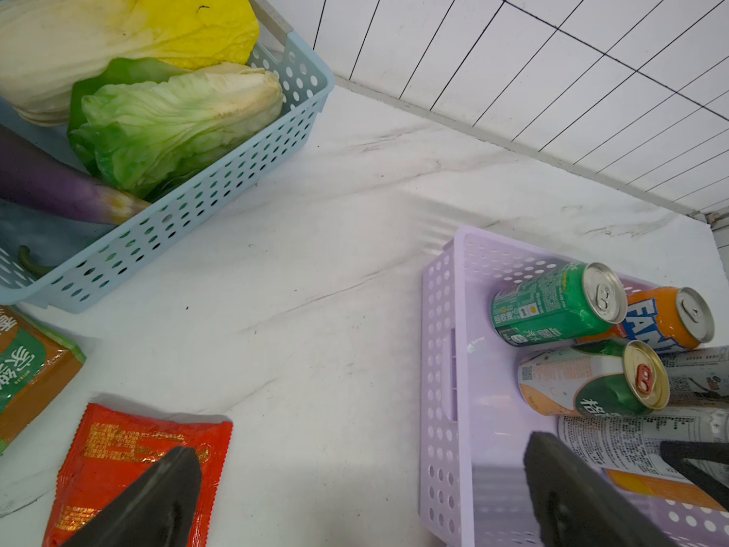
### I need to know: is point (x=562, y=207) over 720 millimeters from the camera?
no

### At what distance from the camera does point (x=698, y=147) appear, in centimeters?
55.2 centimeters

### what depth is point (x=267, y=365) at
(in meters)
0.283 meters

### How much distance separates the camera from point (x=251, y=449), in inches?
10.2 inches

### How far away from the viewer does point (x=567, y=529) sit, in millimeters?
82 millimeters

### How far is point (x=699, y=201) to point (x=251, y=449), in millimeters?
886 millimeters

